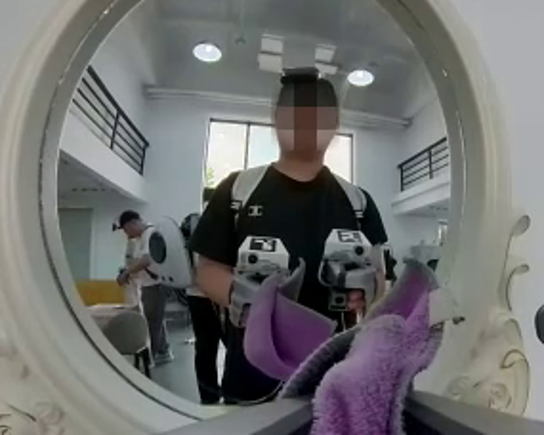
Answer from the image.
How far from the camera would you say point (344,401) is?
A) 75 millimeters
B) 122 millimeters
A
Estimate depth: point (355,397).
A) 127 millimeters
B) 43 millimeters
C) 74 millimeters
C
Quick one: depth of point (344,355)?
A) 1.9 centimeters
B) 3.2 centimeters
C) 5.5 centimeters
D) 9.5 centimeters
D
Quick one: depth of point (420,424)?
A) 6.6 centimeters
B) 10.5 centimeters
A
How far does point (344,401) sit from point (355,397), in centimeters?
0.4 centimeters.
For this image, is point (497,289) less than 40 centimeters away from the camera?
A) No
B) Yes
B
